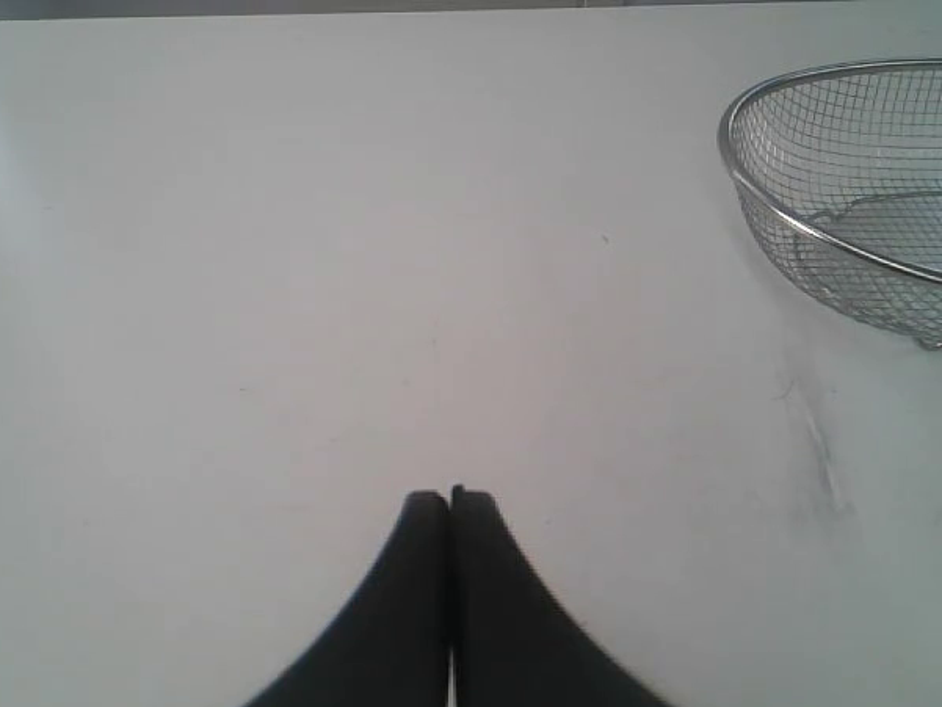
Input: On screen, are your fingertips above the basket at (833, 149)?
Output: No.
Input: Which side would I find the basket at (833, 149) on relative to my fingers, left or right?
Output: Right.
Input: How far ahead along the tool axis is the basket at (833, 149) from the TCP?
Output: 0.346 m.
